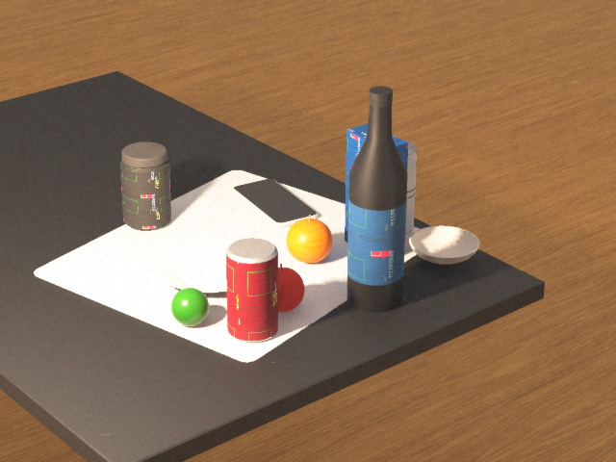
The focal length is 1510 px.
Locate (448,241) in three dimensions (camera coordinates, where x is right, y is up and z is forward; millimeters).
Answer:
(203, -15, 2194)

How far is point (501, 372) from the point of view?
10.543 feet

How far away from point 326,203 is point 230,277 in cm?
43.7

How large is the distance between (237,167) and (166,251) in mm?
345

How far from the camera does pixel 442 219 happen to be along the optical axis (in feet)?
12.692

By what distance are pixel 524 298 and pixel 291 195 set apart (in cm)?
42.8

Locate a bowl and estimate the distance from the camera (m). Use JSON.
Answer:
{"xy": [444, 244], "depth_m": 2.189}

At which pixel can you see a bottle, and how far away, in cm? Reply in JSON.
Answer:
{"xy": [377, 214], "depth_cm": 195.7}

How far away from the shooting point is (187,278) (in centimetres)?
209.3

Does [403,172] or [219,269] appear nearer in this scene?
[403,172]

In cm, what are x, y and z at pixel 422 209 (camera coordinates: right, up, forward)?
(29.5, 5.6, 392.4)

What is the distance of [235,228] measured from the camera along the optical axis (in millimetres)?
2242

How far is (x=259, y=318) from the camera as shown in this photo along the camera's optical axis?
1.928 m

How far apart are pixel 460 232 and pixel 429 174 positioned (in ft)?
6.354

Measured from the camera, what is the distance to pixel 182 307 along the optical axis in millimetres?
1955

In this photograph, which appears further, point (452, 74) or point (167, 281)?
point (452, 74)

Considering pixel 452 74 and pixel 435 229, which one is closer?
pixel 435 229

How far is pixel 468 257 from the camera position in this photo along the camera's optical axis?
2127 mm

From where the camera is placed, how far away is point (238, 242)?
193.4 centimetres
